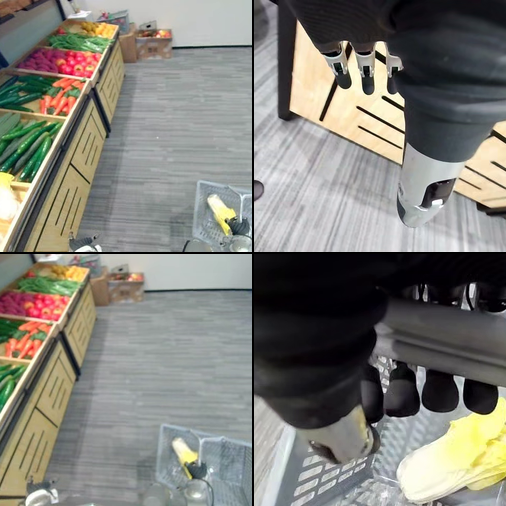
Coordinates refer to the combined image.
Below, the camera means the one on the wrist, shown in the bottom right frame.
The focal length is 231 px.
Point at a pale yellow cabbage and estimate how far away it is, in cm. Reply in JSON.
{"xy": [468, 456], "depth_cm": 30.4}
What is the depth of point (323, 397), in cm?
6.0
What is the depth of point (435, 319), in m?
0.083
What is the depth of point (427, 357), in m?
0.094
